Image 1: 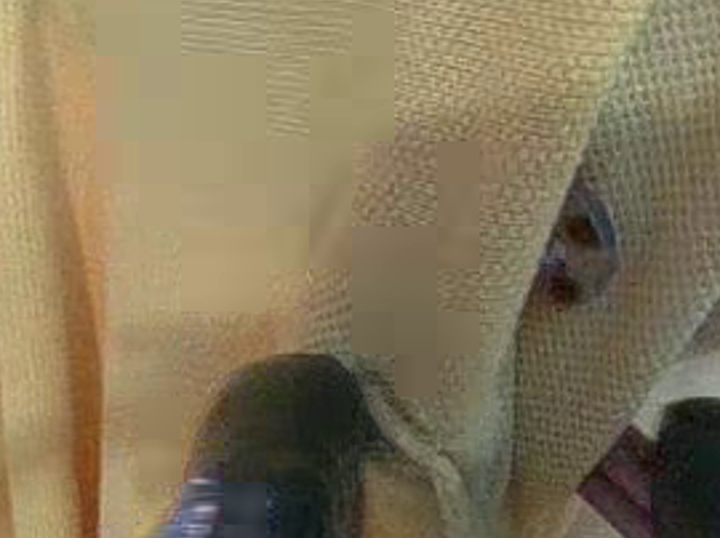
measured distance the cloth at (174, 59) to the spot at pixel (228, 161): 1.4 centimetres
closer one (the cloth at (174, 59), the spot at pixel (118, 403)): the cloth at (174, 59)
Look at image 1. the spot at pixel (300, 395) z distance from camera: 9.0 centimetres
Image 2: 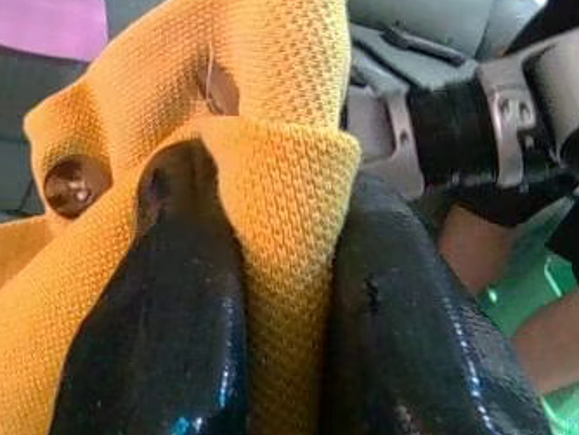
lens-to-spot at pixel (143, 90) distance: 10.7 centimetres
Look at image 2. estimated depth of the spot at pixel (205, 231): 7.0 centimetres
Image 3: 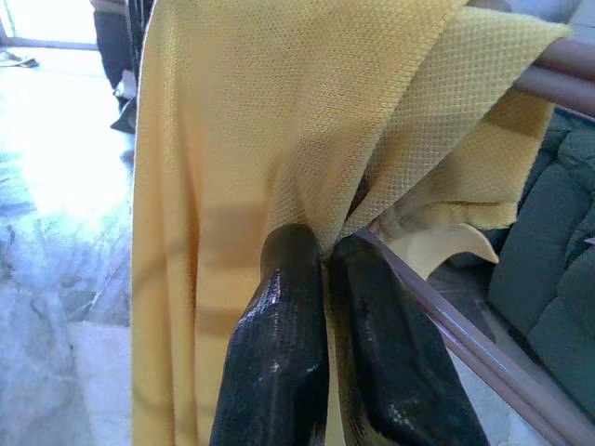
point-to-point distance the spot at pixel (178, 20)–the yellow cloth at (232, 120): 3.4 centimetres
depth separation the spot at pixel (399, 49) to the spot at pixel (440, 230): 5.9 centimetres
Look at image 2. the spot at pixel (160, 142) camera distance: 10.7 centimetres
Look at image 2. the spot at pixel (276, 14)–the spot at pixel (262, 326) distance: 3.5 centimetres
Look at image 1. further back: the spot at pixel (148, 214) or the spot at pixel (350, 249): the spot at pixel (148, 214)
